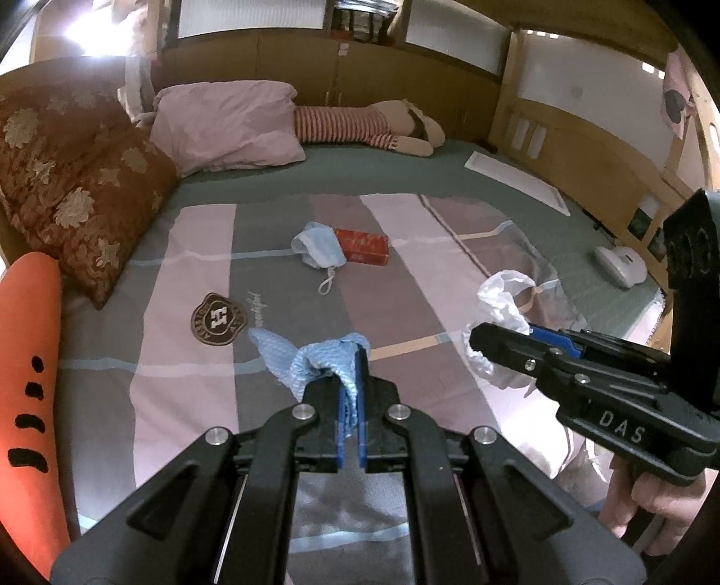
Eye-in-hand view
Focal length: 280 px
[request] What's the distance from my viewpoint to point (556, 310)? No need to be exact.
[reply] Approximately 41 centimeters
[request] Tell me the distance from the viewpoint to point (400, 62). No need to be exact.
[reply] Approximately 103 centimeters
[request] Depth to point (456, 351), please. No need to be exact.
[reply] Approximately 33 centimeters
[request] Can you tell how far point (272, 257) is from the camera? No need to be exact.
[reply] Approximately 42 centimeters
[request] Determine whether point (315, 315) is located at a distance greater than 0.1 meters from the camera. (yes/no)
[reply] Yes
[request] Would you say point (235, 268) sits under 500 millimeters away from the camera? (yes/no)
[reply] Yes
